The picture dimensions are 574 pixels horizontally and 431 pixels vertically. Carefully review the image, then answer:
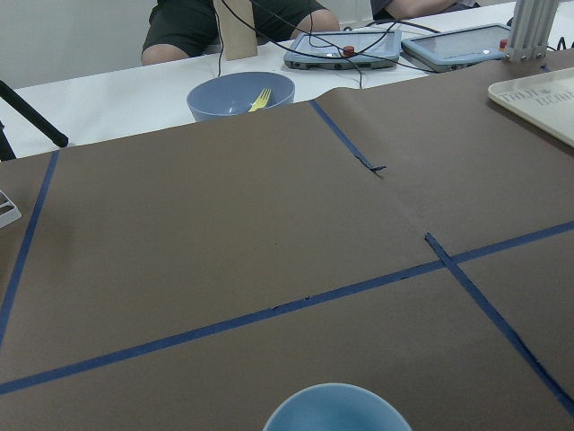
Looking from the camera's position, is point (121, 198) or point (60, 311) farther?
point (121, 198)

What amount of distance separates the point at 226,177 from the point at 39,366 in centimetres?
28.2

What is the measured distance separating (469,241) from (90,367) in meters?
0.35

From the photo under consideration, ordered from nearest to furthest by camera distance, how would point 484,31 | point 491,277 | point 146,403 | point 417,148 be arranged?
point 146,403 → point 491,277 → point 417,148 → point 484,31

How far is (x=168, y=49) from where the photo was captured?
1230mm

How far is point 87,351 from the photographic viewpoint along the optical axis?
33.9cm

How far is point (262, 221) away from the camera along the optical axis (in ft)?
1.47

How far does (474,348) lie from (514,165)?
0.27 metres

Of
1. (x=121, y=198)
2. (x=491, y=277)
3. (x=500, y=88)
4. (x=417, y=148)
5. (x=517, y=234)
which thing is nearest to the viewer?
(x=491, y=277)

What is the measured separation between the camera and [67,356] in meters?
0.34

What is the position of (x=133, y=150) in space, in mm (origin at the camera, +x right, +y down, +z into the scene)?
(-220, -96, 595)

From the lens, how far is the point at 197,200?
487mm

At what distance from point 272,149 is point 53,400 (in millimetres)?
376

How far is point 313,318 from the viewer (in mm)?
345

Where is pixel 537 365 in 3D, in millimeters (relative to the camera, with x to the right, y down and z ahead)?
(179, 106, 297)

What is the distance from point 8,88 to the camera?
726 mm

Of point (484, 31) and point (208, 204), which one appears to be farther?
point (484, 31)

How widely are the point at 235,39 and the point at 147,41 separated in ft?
1.06

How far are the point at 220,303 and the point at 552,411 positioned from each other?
0.26 meters

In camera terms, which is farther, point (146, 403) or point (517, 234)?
point (517, 234)

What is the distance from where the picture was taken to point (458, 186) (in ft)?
1.54

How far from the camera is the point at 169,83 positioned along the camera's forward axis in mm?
1073

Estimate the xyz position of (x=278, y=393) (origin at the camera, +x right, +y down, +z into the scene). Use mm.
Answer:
(-6, 125, 297)
